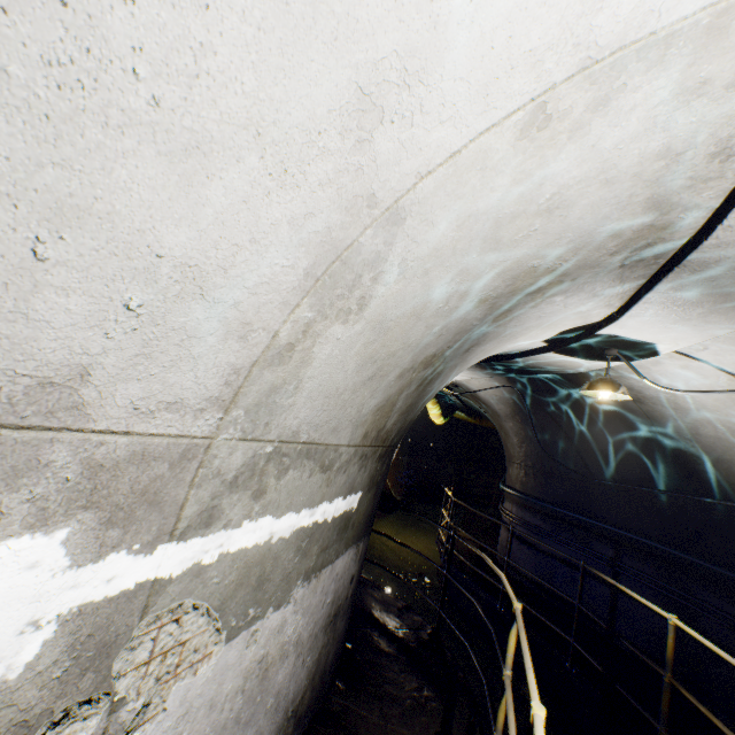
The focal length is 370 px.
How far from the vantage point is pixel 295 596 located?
2.27m

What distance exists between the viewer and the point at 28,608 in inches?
36.8

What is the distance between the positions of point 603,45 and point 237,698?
306 cm

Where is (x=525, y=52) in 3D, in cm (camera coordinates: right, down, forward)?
(43, -86, 100)

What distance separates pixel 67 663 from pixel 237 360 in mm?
990

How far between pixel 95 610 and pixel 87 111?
1302 millimetres

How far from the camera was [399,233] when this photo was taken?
4.58 ft

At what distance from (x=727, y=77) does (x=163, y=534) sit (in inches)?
96.4

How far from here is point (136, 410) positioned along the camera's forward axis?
102 cm

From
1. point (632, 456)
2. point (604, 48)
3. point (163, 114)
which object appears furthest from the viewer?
point (632, 456)

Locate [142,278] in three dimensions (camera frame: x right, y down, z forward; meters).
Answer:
(-0.53, -0.21, 0.86)

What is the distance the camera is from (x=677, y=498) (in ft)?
16.8

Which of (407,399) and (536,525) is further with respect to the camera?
(536,525)

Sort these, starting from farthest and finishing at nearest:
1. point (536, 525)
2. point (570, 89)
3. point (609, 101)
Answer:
point (536, 525), point (609, 101), point (570, 89)

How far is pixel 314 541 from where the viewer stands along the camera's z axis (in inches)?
92.3

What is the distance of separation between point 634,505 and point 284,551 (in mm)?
5971

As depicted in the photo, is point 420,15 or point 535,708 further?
point 535,708

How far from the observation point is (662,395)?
15.3 ft

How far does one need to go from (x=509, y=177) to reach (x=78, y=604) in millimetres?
2012

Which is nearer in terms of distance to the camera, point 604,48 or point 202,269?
point 202,269

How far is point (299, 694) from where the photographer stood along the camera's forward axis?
262cm

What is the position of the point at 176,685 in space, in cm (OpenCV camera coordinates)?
(-77, 128, 148)

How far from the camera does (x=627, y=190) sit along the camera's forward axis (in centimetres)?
172
